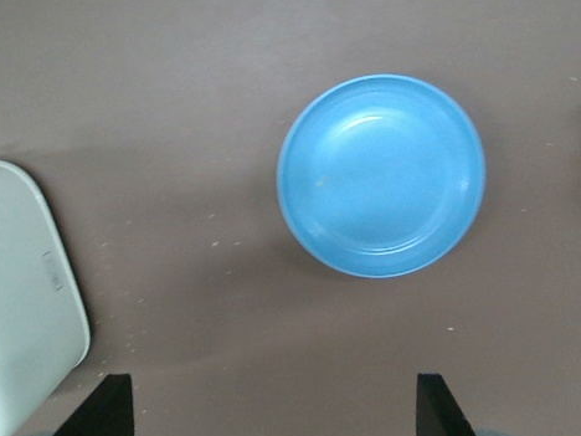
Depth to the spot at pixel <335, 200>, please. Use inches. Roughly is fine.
It's 19 in away.
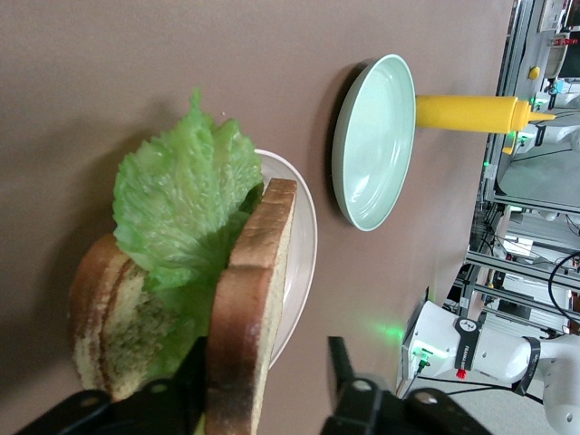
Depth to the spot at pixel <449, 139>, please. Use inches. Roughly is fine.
It's 31 in away.
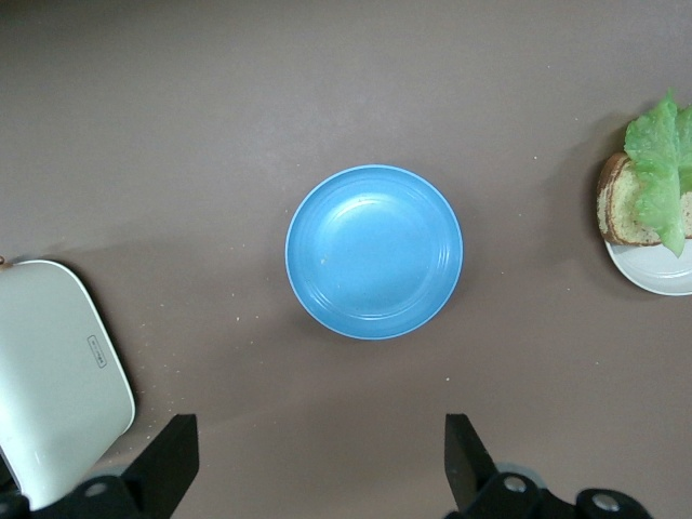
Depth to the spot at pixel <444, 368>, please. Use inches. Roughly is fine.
It's 21 in away.
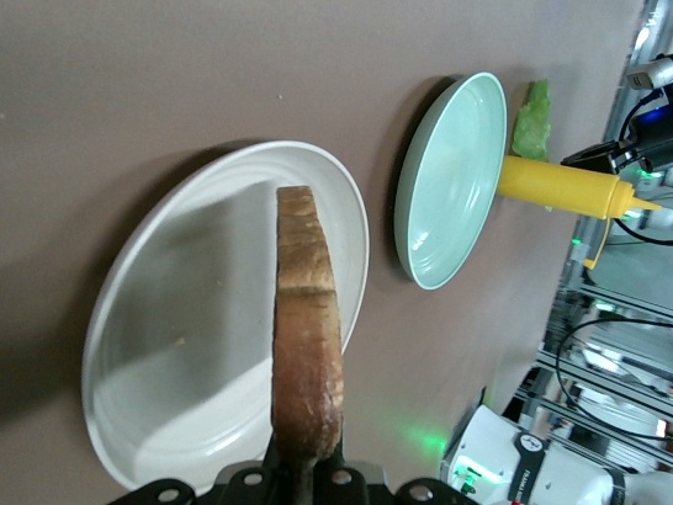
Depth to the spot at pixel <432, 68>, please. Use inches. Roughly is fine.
It's 15 in away.
